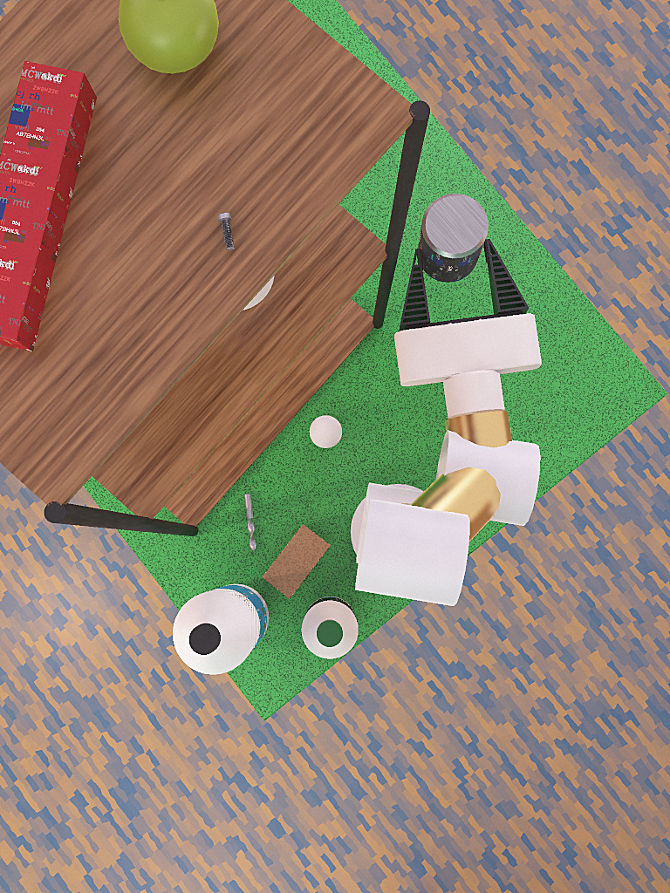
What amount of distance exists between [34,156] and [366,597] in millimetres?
783

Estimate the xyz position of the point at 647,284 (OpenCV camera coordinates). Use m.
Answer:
(0.689, -0.357, 2.117)

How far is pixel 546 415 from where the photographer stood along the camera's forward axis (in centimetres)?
129.2

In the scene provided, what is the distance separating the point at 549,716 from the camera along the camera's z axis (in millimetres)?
2018

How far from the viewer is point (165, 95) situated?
67.4cm

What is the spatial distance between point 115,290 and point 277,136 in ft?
0.51

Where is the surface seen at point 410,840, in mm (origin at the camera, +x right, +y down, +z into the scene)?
(156, 816, 1990)

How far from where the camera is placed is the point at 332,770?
2005 mm

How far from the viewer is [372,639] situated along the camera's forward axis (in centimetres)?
203.4

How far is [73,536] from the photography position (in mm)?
2056

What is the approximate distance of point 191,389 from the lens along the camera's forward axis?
969 millimetres

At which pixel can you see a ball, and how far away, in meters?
(325, 432), 1.246 meters

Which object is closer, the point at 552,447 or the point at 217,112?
the point at 217,112

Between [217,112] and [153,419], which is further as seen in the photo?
[153,419]

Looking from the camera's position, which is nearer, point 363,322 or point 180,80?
point 180,80

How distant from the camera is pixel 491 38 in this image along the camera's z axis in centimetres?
217.8

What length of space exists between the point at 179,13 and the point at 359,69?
13.2 centimetres

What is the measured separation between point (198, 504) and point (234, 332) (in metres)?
0.36
